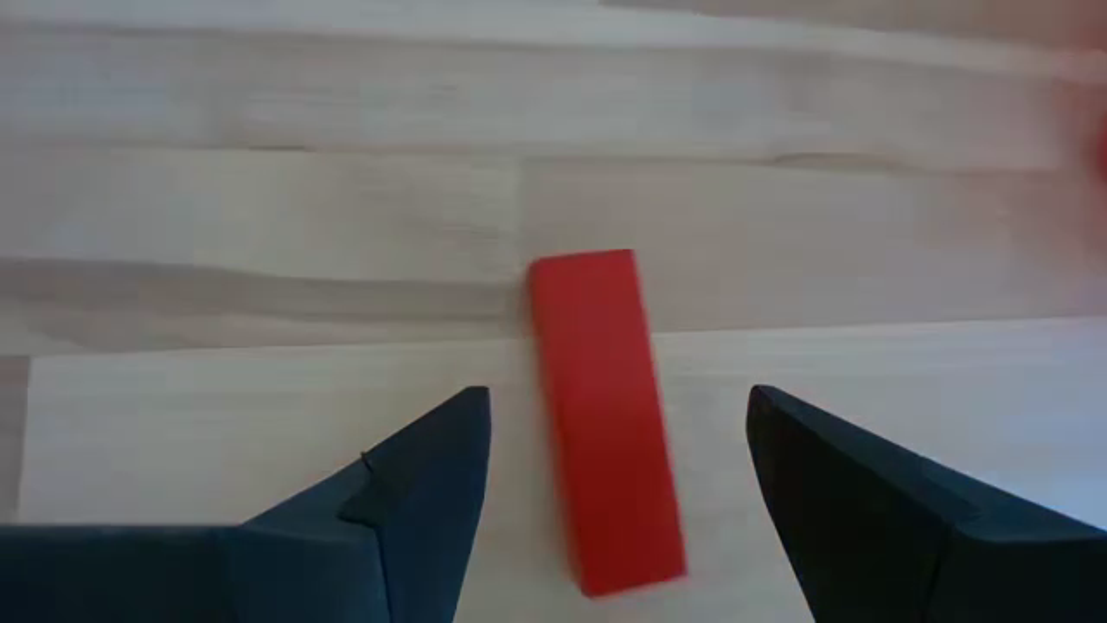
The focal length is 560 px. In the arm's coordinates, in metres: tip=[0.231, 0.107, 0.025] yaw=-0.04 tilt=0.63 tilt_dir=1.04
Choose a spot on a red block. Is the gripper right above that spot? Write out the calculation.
Red block: at (604, 416)
Spot straight below the gripper: (574, 416)
Error right in the image ~ 0.007 m
Error up in the image ~ 0.000 m
Image right, in the arm's axes = (cos(yaw), sin(yaw)) = (cos(-0.04), sin(-0.04)) = (0.999, -0.040)
Image up, in the arm's axes = (-sin(yaw), cos(yaw)) = (0.040, 0.999)
Move = error right * image right + error up * image up = 0.007 * (0.999, -0.040) + 0.000 * (0.040, 0.999) = (0.007, 0.000) m
New position = tip + move = (0.231, 0.107) + (0.007, 0.000) = (0.238, 0.107) m
Distance to move = sqrt(0.007**2 + 0.000**2) = 0.007 m
Lined up (within 0.02 m)? 0.007 < 0.02, so yes
